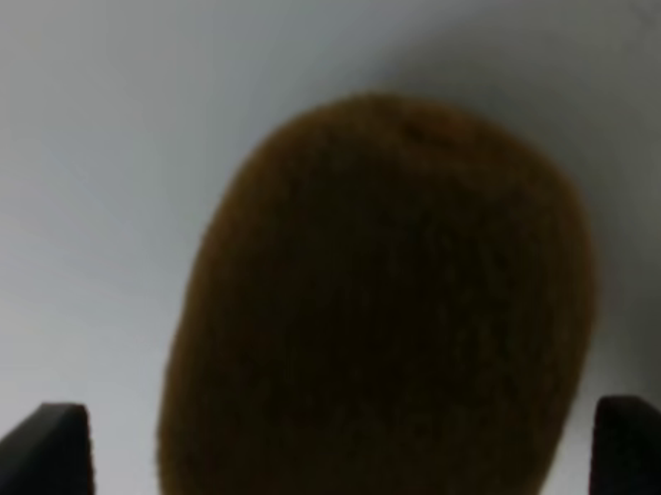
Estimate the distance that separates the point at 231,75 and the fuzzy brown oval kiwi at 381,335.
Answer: Roughly 6.7 cm
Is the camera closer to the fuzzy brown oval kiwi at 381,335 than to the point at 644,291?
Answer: Yes
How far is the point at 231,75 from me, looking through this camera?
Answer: Roughly 15.5 cm
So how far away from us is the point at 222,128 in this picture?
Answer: Roughly 15.8 cm
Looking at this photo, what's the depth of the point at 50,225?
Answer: Roughly 17.7 cm
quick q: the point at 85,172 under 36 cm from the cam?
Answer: Yes
